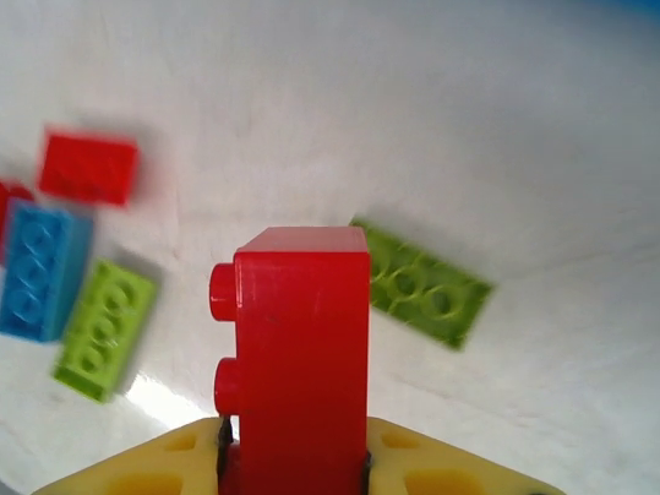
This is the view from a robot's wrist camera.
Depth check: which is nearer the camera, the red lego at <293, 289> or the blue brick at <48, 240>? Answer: red lego
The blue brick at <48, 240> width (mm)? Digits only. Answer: 36
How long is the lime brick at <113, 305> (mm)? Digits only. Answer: 62
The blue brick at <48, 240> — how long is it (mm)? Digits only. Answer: 63
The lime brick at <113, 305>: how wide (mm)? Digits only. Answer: 33
